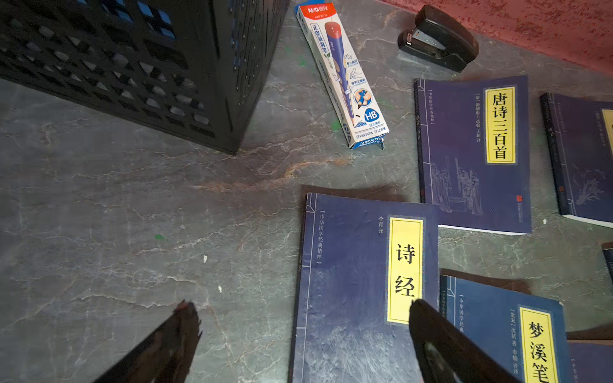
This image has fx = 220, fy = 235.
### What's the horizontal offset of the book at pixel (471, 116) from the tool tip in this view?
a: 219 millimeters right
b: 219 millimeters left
a

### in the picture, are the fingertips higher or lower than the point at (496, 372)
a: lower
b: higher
b

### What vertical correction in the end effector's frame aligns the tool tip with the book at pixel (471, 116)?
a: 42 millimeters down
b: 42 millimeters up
b

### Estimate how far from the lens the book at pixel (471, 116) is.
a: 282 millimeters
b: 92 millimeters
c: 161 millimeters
a

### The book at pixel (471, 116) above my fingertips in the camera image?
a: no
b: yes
b

